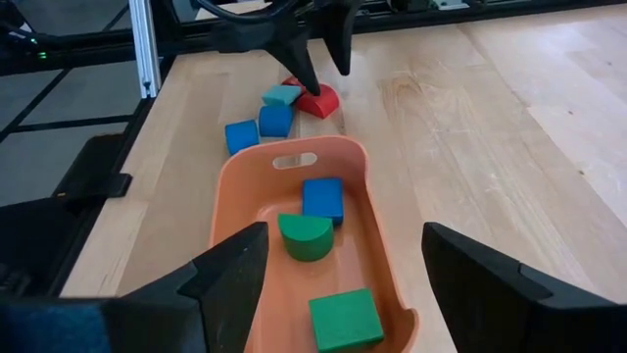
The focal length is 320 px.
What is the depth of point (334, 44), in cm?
32.8
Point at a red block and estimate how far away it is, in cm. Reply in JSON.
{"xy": [320, 106], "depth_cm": 33.3}
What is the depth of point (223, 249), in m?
0.081
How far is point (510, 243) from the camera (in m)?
0.228
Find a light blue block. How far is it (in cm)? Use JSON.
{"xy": [281, 94], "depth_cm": 34.6}
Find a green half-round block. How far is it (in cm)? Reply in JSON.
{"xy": [306, 229], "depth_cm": 22.1}
